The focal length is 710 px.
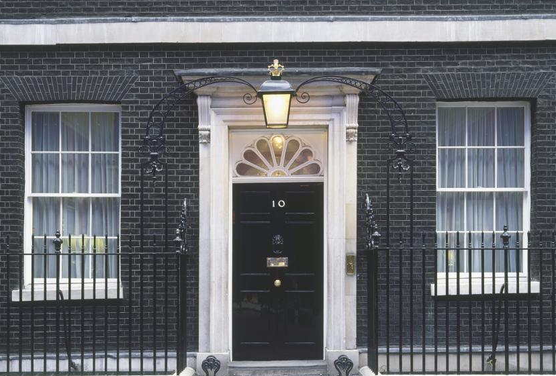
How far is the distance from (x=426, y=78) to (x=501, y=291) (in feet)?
8.65

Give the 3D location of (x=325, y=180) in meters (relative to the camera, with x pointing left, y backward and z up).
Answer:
(-0.57, -8.59, 0.09)

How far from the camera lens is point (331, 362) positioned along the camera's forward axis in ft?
27.0

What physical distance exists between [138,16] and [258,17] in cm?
143

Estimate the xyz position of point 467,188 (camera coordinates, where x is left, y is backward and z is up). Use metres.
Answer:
(-2.33, -8.77, 0.00)

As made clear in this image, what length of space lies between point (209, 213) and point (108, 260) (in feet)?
4.76

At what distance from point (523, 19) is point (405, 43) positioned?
1.42 meters

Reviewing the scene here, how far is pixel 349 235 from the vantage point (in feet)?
27.4

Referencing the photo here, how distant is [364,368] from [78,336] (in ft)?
11.1

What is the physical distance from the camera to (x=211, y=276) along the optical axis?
829 cm

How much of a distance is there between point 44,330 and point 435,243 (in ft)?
14.4

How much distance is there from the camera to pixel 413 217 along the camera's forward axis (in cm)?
849

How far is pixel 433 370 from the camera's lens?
27.2ft

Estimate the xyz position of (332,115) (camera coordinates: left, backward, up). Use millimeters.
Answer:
(-635, -8375, 856)

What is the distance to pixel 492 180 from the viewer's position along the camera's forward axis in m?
8.78

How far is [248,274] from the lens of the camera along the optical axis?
867cm

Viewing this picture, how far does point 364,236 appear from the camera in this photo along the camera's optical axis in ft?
27.7

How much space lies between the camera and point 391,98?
8125 millimetres
